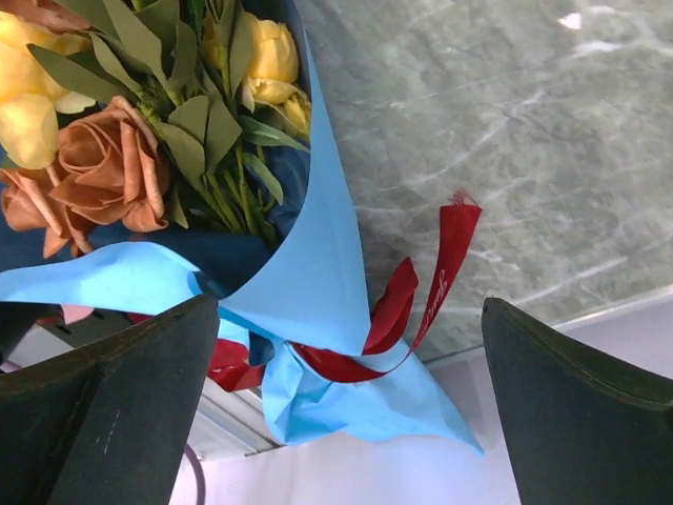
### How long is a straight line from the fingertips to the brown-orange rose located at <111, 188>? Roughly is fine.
11 cm

